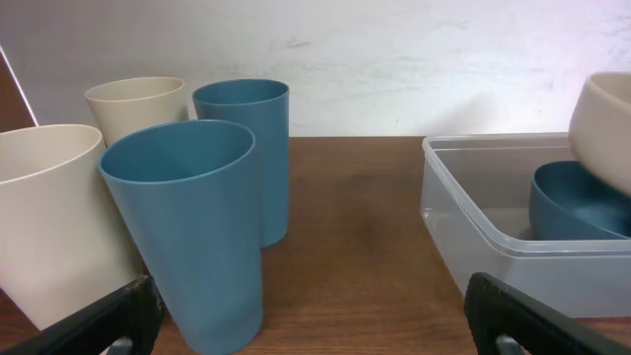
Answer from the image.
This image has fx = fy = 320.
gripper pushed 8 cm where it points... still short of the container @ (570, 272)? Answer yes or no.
Yes
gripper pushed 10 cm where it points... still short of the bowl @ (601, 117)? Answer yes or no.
Yes
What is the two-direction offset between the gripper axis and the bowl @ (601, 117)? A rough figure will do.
Right 22 cm, then up 1 cm
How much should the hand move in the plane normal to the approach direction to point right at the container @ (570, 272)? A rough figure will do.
Right 19 cm, then down 9 cm
